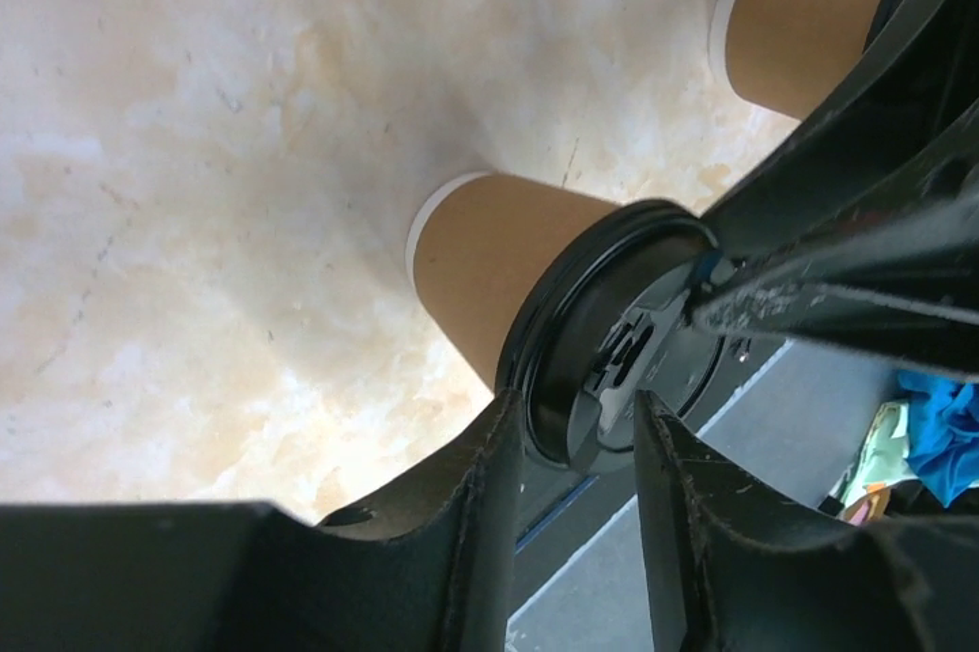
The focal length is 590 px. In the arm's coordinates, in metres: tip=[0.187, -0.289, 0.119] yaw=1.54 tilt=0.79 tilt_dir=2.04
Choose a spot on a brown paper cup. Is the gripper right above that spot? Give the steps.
Brown paper cup: pixel (498, 223)
Going straight down, the gripper lands at: (566, 394)
Error right in the picture: about 0.017 m (as if seen from straight overhead; perspective puts the point's pixel left of the landing spot)
Error up in the picture: about 0.028 m
Picture right, in the arm's axes = (cos(yaw), sin(yaw)) = (cos(1.54), sin(1.54)) = (0.031, 1.000)
Picture up, in the arm's axes = (-sin(yaw), cos(yaw)) = (-1.000, 0.031)
Move = error right * picture right + error up * picture up = 0.017 * (0.031, 1.000) + 0.028 * (-1.000, 0.031) = (-0.027, 0.018) m
Goal = tip + move = (0.187, -0.289) + (-0.027, 0.018) = (0.160, -0.271) m
Length of the move = sqrt((-0.027)^2 + 0.018^2) = 0.032 m
Lined up (within 0.02 m)? 0.032 >= 0.02, so no
